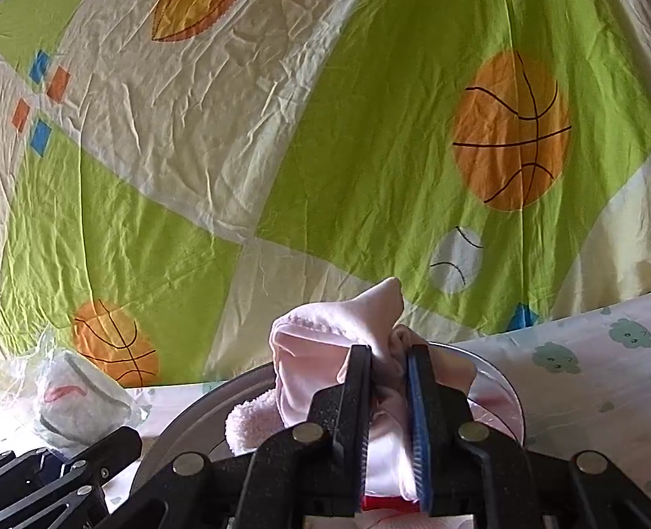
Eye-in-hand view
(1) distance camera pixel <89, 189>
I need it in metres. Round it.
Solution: 0.40
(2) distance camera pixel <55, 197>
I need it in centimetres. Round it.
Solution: 41
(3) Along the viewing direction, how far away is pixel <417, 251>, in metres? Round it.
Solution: 0.40
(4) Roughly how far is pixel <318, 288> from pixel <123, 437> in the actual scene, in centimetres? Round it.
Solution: 29
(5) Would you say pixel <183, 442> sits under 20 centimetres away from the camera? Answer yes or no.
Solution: no
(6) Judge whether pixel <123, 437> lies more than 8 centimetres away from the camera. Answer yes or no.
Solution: yes
